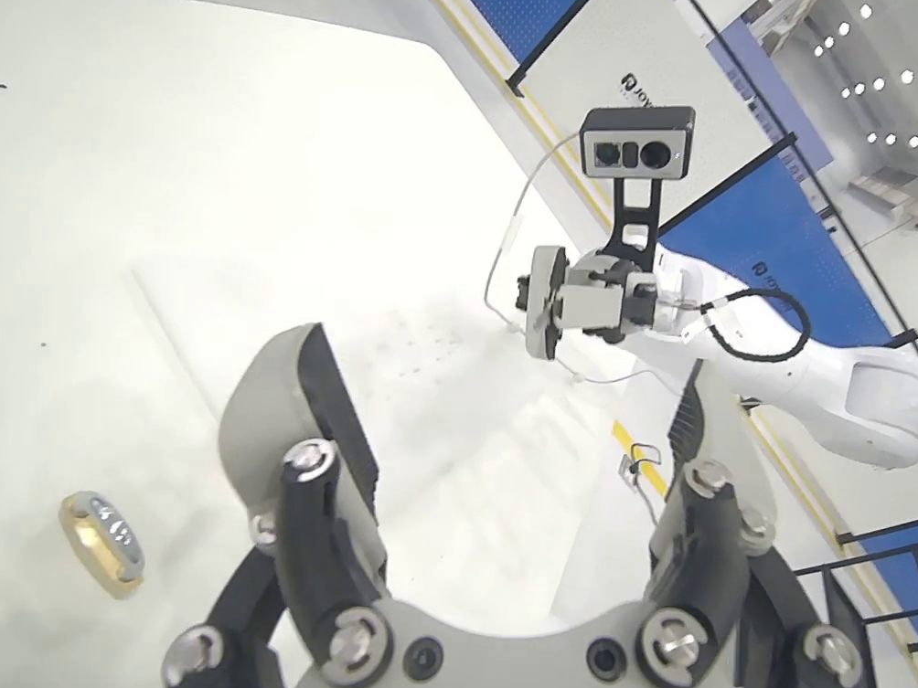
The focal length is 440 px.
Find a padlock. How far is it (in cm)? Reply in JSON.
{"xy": [100, 541], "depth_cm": 15.9}
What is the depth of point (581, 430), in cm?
52.2
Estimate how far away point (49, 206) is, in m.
0.216
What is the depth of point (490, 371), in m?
0.437
